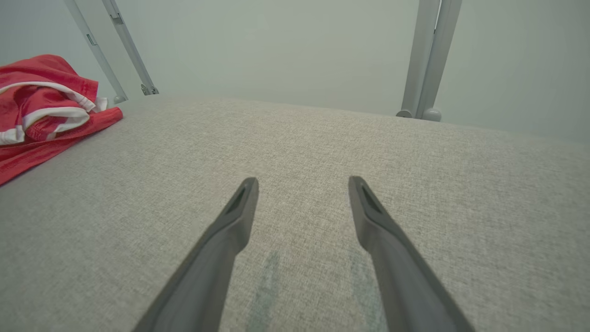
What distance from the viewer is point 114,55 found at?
80.1 centimetres

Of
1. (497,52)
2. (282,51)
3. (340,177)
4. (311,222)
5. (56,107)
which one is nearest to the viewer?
(311,222)

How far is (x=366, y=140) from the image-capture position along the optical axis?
22.7cm

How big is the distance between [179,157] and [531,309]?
0.277 meters

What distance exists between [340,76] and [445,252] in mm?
506

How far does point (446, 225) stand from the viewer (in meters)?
0.140

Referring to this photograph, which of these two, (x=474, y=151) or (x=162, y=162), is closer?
(x=474, y=151)

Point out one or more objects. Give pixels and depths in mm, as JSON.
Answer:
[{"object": "garment", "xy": [42, 101], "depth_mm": 266}]

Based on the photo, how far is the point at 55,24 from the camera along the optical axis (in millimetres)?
641

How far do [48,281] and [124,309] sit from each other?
73 mm

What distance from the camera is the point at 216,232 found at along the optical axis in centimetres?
7.6

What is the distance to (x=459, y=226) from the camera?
138 mm

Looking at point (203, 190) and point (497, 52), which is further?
point (497, 52)

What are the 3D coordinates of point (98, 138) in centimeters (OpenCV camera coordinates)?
(-26.9, -3.7, 30.4)

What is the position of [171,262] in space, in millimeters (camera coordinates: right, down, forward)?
(-78, 61, 142)

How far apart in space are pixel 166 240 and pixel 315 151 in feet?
0.460

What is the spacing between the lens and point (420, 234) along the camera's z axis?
0.137 m

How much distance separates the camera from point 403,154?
20.3cm
